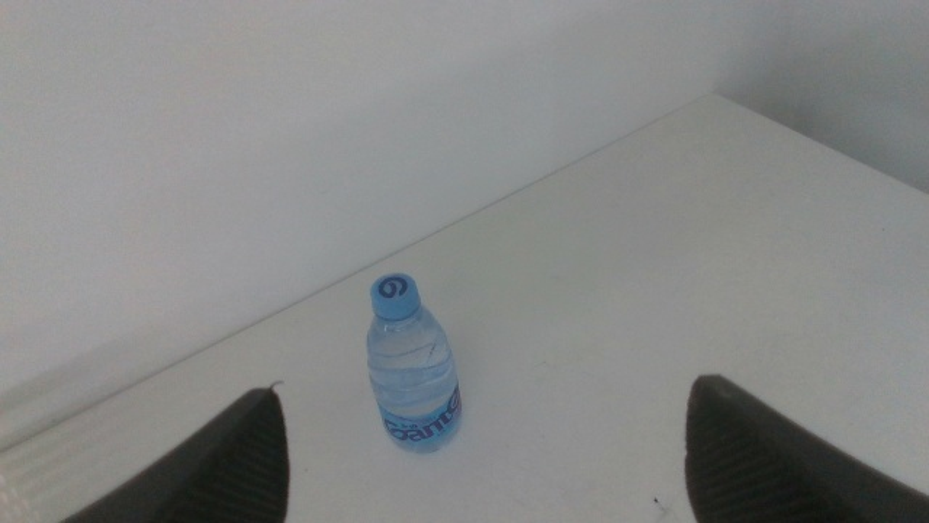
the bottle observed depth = 45.4 centimeters
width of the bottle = 6.1 centimeters
